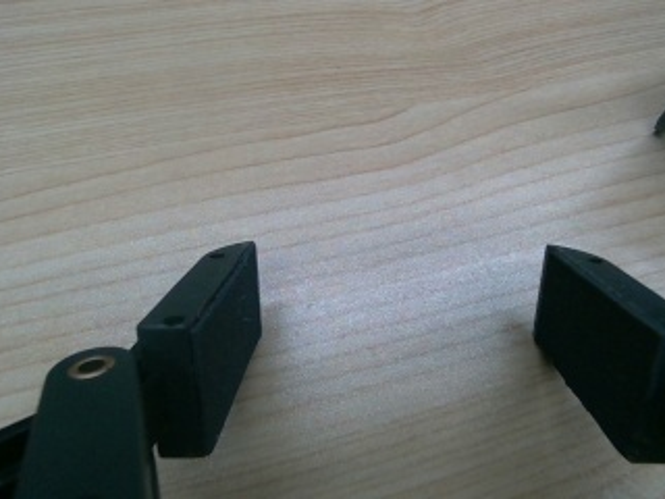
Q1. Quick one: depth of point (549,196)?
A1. Approx. 12.4 cm

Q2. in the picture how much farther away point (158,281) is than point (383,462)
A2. Approx. 2.2 cm

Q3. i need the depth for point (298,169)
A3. Approx. 13.2 cm

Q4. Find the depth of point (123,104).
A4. Approx. 14.8 cm

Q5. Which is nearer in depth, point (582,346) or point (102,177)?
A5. Point (582,346)

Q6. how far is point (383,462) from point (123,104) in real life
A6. Approx. 13.1 cm

